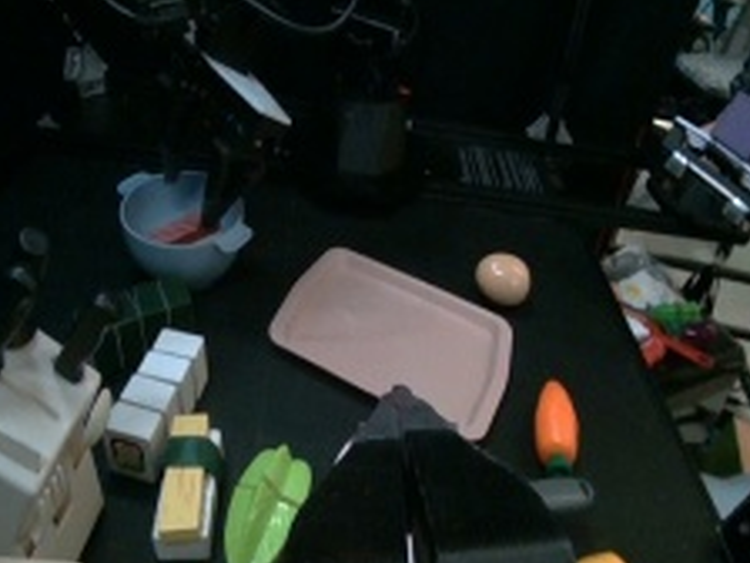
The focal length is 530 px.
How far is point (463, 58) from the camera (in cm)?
82.9
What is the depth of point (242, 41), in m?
0.440
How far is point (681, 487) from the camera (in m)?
0.459
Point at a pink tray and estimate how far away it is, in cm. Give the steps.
Pixel: (376, 326)
Edge pixels: (291, 289), (504, 386)
Size in the image = √((504 − 291)² + (386 − 289)²) = 234 px
Actual size ≈ 23.0 cm
Distance from the camera = focal length × actual size ÷ size in the image = 530 × 23.0 ÷ 234 = 52.1 cm
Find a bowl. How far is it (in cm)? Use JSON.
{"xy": [148, 202], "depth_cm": 57.1}
